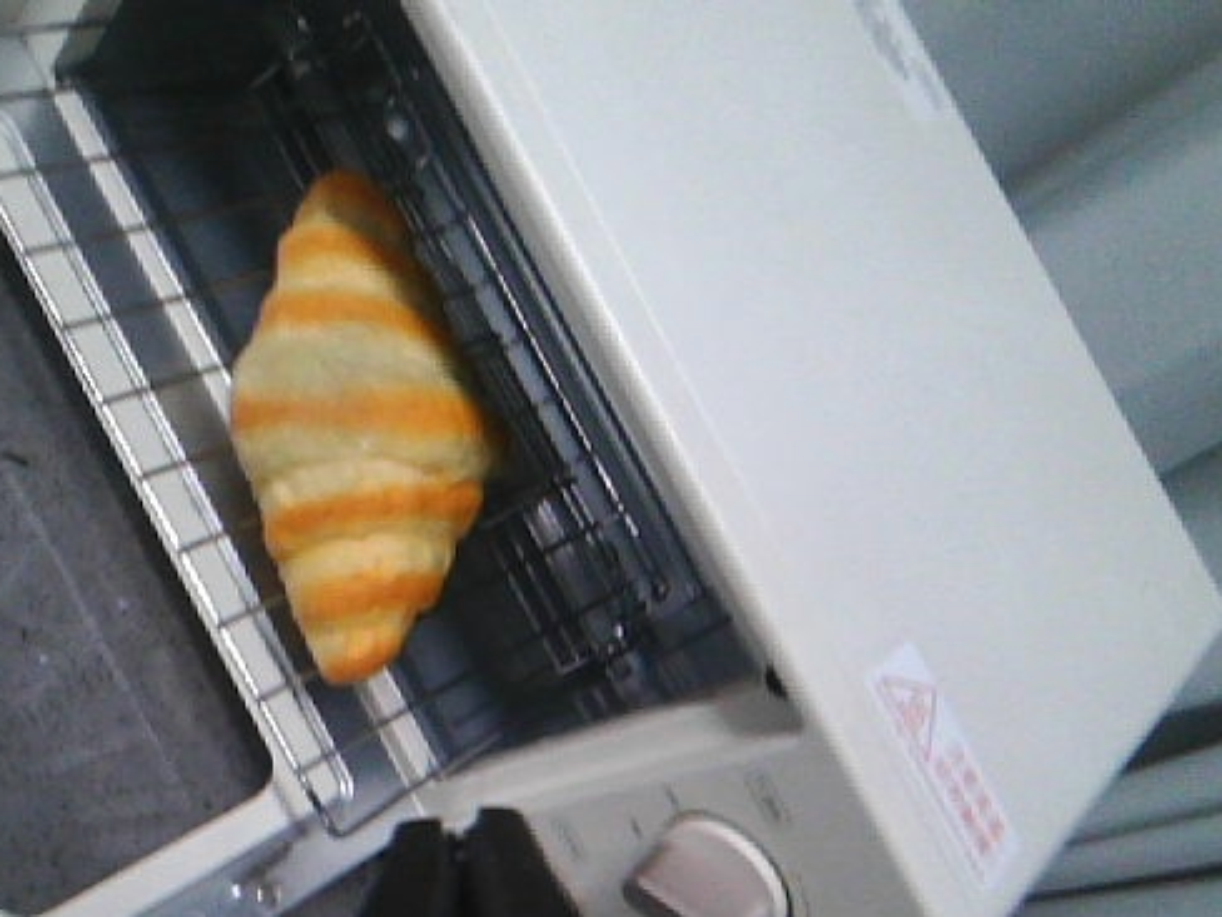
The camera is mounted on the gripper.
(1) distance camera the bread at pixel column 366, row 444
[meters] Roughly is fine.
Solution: approx. 0.32 meters
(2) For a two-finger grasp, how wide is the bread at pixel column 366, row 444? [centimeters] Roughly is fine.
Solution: approx. 7 centimeters
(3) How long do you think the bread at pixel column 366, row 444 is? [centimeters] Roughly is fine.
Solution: approx. 11 centimeters
